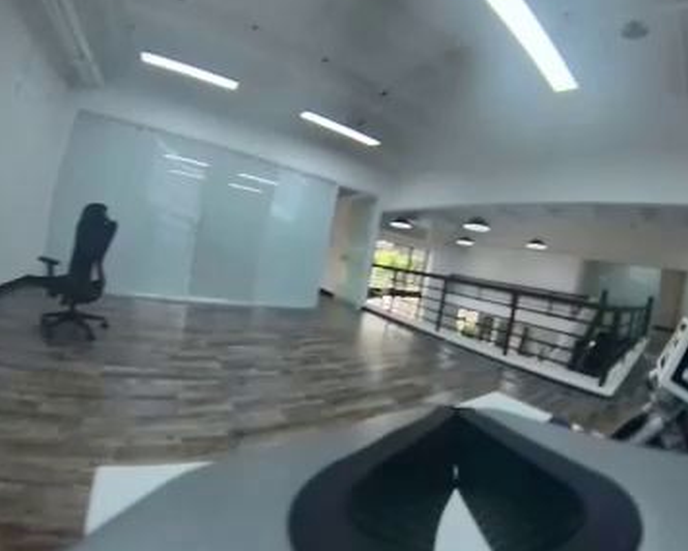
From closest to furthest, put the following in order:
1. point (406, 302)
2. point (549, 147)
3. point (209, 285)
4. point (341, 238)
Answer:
point (549, 147), point (209, 285), point (406, 302), point (341, 238)

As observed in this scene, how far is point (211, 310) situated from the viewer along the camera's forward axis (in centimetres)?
404.0

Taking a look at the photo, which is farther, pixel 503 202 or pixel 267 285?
pixel 267 285

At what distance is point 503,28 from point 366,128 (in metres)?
3.088

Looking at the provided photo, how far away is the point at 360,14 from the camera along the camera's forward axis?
259.0 cm

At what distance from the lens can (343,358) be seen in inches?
115.90

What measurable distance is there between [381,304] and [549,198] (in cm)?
348.4

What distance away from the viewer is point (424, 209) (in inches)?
186.38

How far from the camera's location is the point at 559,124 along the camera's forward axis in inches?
106.34

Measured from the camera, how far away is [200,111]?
3.963 meters

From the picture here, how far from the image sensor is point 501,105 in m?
3.177

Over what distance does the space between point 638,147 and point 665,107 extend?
602mm

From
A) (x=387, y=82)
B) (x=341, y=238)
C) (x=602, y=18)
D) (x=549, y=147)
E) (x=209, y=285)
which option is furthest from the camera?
(x=341, y=238)

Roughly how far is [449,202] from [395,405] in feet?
10.588

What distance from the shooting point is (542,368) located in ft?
9.283

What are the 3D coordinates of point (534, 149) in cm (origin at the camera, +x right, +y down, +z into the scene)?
(233.8, -166.3, 300.8)

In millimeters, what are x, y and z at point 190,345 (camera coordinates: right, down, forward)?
(-1433, 625, 2726)

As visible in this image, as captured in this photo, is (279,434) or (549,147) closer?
(279,434)

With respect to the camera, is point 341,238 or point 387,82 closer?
point 387,82

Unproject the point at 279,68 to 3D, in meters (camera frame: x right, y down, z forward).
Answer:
(-1.082, -2.856, 3.782)

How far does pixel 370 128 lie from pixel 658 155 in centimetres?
442.5

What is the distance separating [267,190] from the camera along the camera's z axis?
15.214ft

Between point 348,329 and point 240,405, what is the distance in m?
2.329
